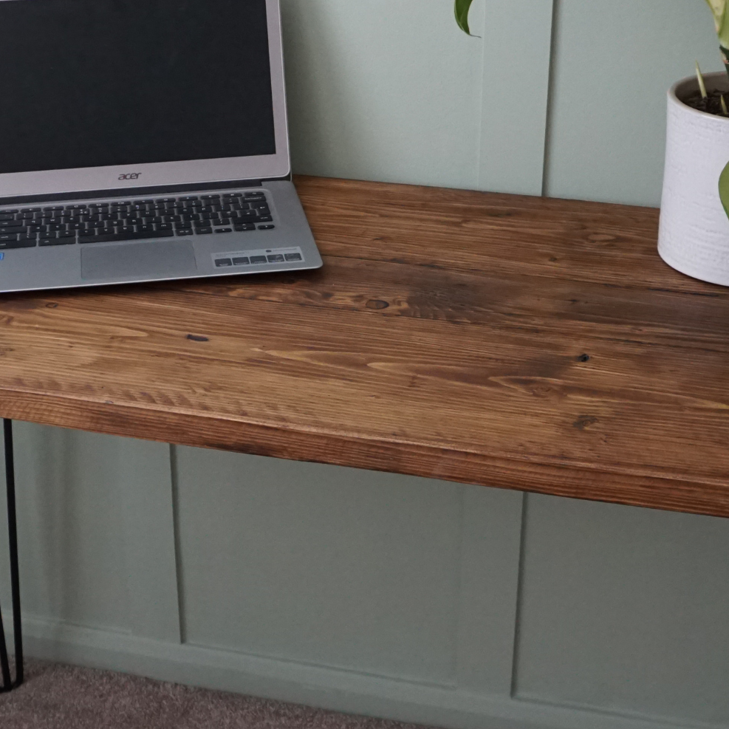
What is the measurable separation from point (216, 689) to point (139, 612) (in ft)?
0.50

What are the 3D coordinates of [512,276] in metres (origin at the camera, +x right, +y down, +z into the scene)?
(0.14, -0.09, 1.37)

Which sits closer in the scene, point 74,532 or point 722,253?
point 722,253

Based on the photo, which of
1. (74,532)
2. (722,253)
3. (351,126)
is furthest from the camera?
(74,532)

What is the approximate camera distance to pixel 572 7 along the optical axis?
1.49 metres

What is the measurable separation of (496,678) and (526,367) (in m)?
0.78

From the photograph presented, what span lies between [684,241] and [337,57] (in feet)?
1.52

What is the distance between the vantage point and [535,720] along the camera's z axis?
1864mm

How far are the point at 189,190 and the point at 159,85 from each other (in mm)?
119

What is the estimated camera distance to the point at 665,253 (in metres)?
1.39

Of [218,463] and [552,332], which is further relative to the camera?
[218,463]

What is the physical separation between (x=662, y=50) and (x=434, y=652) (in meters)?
0.84

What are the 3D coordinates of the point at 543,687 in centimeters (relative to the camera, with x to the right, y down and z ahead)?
(23, 42, 185)

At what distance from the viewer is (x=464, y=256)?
1417 mm

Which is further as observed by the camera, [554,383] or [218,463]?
[218,463]

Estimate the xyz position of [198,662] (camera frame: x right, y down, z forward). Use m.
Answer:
(-0.23, 0.41, 1.96)

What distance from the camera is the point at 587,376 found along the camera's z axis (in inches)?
46.4

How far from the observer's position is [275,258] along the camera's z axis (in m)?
1.38

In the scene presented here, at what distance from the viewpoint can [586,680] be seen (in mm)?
1831

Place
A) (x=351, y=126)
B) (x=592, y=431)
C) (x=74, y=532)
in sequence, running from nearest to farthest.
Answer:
(x=592, y=431), (x=351, y=126), (x=74, y=532)

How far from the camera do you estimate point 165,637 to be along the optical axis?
1.97 m

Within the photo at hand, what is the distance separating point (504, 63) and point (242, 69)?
0.29 m

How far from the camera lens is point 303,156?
5.35 ft
